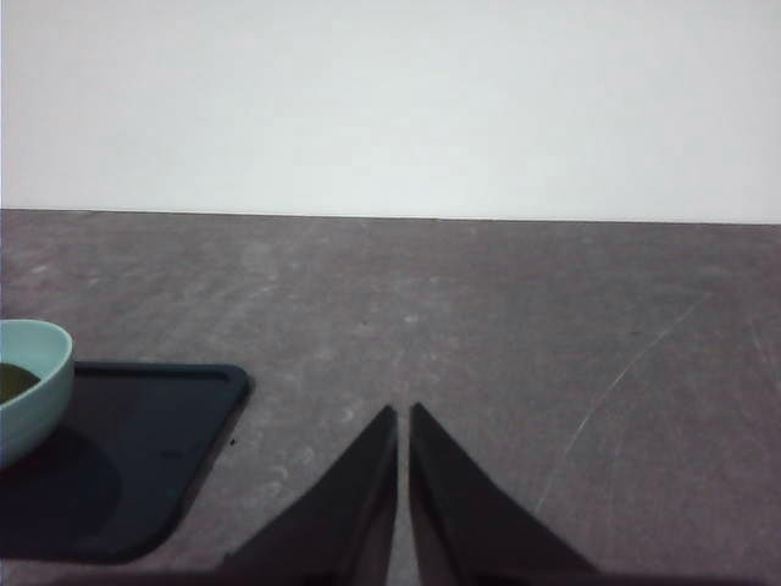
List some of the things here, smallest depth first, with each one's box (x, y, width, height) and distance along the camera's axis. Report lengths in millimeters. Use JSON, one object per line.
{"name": "black tray", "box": [0, 363, 249, 200], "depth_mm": 308}
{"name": "light green bowl", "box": [0, 320, 73, 150], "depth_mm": 352}

